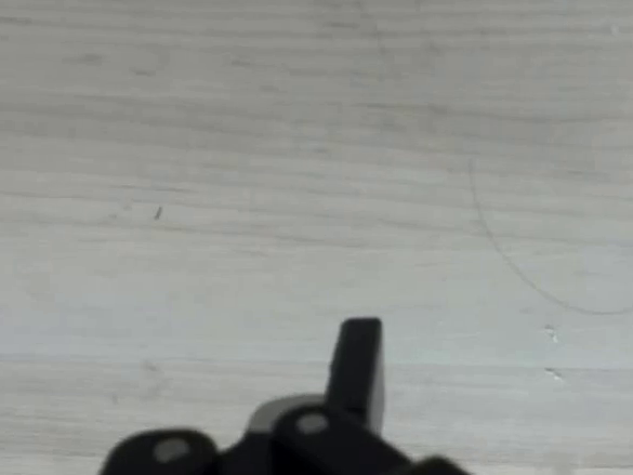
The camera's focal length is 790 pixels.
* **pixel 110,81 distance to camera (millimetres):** 216
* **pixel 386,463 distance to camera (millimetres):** 104
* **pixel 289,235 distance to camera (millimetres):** 229
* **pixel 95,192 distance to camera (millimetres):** 233
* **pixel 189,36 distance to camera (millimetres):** 207
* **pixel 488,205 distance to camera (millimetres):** 215
